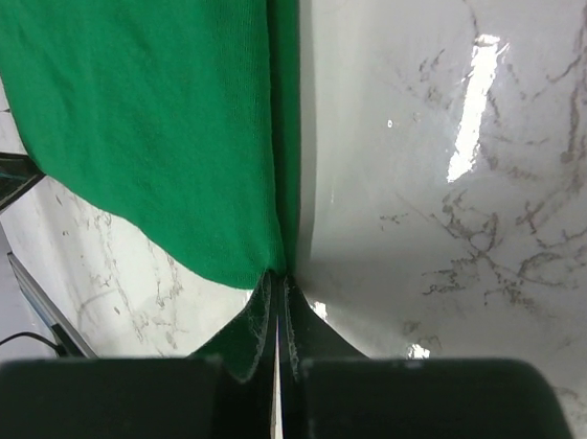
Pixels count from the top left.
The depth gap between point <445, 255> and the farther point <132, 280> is 0.173 m.
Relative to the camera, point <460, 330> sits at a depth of 0.107 m.
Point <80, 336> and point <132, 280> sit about 0.287 m from each other.
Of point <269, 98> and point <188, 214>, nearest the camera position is point <269, 98>.
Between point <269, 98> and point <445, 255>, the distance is 0.065 m.
